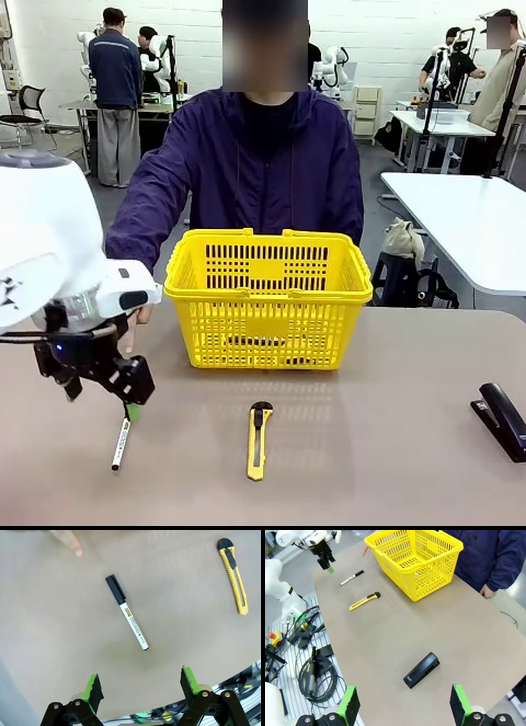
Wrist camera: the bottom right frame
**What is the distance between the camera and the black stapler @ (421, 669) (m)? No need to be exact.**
0.45 m, roughly.

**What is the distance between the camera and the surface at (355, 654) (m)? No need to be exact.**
0.58 m, roughly.

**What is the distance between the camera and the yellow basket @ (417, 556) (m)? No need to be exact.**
0.80 m, roughly.

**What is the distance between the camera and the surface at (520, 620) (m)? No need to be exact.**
1.45 m, roughly.

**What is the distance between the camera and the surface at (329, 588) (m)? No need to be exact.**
0.83 m, roughly.

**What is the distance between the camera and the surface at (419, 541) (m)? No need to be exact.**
0.72 m, roughly.

